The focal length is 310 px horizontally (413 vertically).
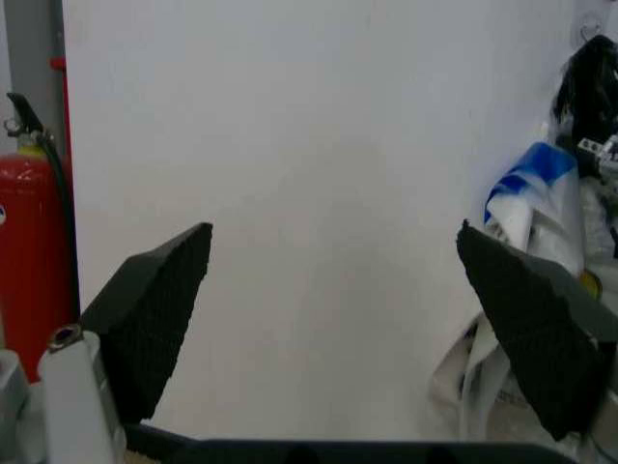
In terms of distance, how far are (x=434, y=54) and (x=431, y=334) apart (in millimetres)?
318

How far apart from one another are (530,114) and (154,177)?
23.20 inches

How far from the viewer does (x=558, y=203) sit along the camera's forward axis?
425 mm

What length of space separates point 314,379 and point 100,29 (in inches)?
22.40

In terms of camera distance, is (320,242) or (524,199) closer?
(524,199)

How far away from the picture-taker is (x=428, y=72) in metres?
0.451

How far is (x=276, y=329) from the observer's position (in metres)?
0.547

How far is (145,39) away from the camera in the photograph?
0.507 m

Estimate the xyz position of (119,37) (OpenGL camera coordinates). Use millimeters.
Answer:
(-313, 243, -514)

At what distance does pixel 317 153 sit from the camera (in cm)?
49.2

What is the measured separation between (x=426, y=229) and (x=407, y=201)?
0.044 metres

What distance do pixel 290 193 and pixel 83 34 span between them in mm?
403

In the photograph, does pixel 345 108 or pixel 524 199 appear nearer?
pixel 524 199

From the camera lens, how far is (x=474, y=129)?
0.453 m

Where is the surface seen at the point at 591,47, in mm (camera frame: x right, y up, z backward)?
(357, 176, -399)

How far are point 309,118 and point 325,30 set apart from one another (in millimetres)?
97

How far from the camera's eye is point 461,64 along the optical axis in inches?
17.44

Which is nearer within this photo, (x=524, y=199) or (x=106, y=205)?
(x=524, y=199)

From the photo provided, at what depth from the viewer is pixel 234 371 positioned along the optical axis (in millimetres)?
573

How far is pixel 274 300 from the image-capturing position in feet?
1.771

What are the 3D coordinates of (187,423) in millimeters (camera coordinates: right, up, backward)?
(-235, -276, -607)
